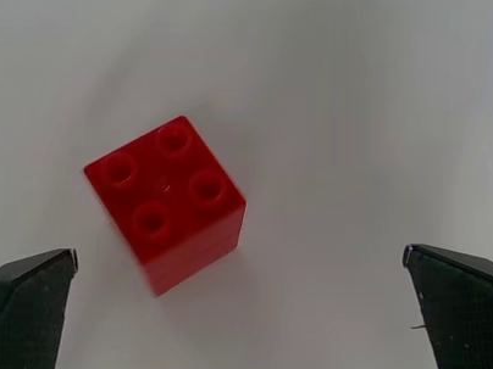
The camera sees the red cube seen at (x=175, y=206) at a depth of 4.7 inches.
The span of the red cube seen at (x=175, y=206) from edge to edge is 1.2 inches.
